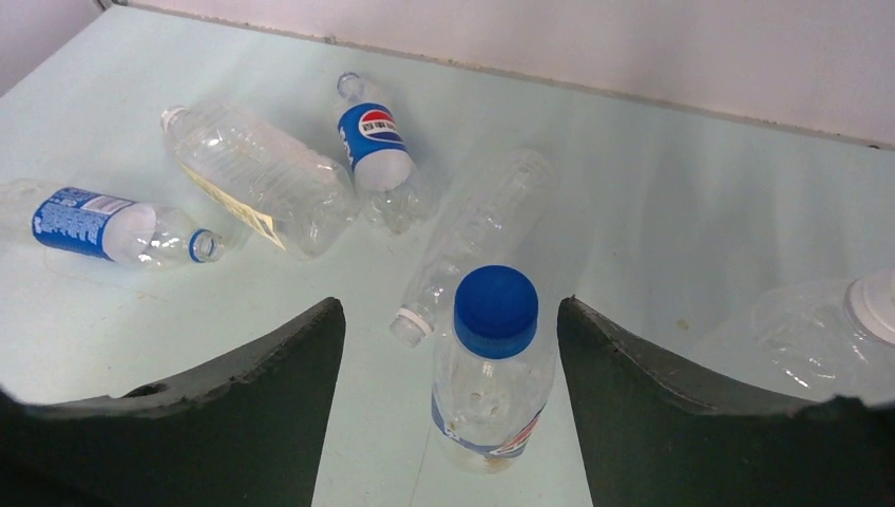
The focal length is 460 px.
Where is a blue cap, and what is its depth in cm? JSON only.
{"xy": [495, 300], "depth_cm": 15.7}
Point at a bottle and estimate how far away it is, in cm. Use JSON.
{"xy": [140, 235], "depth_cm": 40.4}
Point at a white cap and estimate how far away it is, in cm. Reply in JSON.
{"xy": [871, 293], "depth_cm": 18.8}
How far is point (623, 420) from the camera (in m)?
0.091
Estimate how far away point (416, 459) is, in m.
0.344
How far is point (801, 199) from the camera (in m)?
0.458
